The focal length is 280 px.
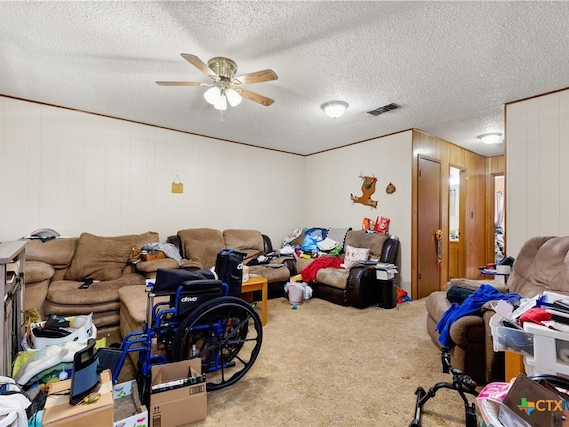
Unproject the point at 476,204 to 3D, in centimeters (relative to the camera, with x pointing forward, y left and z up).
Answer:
(543, -369, 18)

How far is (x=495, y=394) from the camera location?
3.19 feet

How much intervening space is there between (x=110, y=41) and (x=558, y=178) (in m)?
4.31

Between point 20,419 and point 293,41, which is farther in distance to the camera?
point 293,41

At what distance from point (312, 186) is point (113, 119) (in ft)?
11.9

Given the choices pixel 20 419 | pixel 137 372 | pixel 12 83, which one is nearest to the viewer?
pixel 20 419

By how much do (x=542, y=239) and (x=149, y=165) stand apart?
15.2ft

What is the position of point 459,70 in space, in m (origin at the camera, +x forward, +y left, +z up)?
(2.51, -1.56, 1.28)

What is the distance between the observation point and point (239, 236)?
469 cm

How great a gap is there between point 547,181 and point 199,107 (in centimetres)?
396

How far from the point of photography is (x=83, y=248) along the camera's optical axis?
3264 millimetres

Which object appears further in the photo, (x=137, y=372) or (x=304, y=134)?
(x=304, y=134)

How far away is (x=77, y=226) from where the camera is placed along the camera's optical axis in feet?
11.8

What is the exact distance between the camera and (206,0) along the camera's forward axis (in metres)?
1.73

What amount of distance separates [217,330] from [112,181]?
2.94m

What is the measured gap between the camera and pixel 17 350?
6.09 feet

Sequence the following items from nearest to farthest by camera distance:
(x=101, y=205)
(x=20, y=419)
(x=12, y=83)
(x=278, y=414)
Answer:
(x=20, y=419) → (x=278, y=414) → (x=12, y=83) → (x=101, y=205)

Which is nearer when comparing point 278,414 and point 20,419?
point 20,419

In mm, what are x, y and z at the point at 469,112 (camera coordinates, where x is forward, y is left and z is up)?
(3497, -2292, 1254)

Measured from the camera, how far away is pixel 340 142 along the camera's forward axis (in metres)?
5.01

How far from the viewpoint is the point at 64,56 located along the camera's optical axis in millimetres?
2341

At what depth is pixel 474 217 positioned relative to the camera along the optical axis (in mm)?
5368

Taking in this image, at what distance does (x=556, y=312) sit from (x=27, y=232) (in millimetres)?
4658
